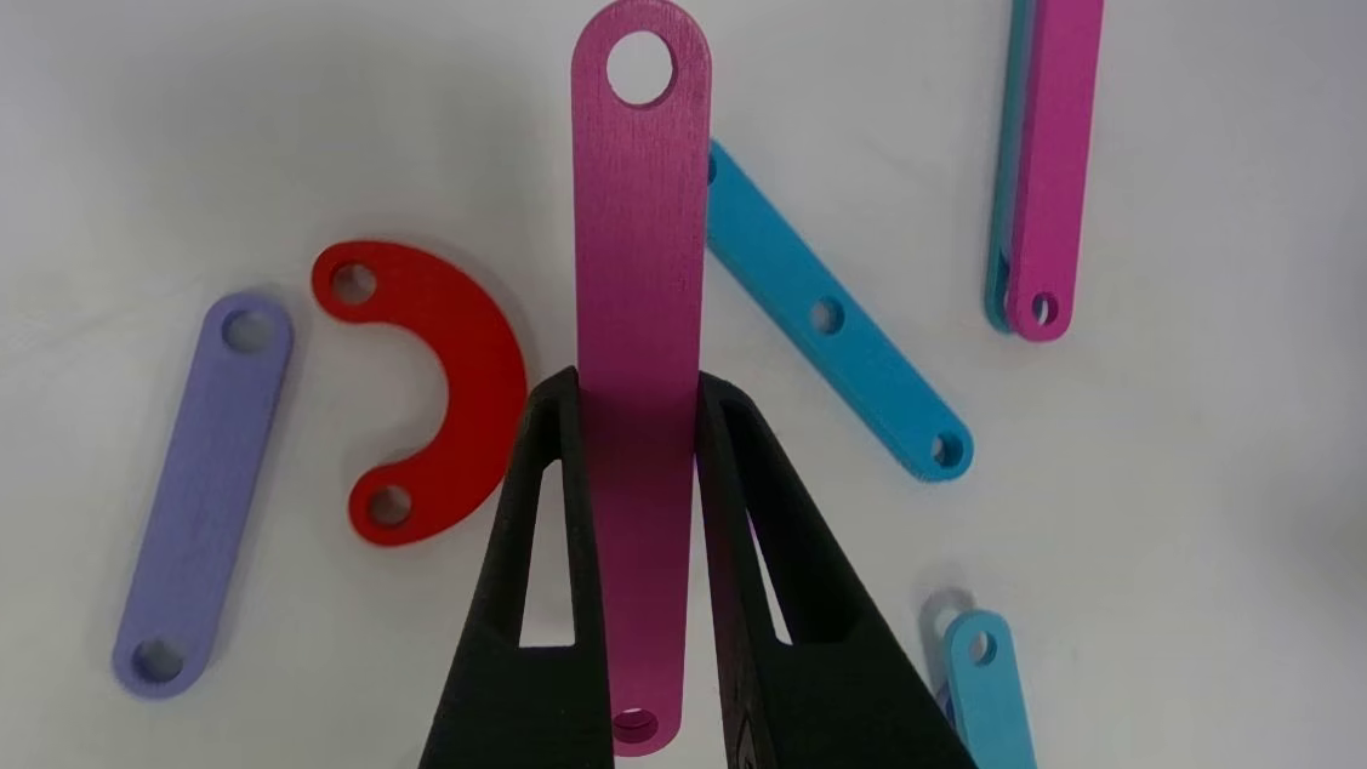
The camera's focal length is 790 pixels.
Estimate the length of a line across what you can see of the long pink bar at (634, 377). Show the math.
Physical size ≈ 1.7 cm
Endpoints: (580, 377), (696, 377)
Size in the image = 696 - 580 = 116 px
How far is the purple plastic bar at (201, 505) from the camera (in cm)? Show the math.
Physical size ≈ 8.8 cm
Endpoints: (149, 698), (258, 294)
Size in the image = √((258 - 149)² + (698 - 294)²) = 418 px
Depth = focal length · physical size / size in the image = 790 · 8.8 / 418 = 16.6 cm
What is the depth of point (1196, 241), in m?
0.246
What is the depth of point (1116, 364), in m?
0.236
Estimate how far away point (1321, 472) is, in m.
0.258
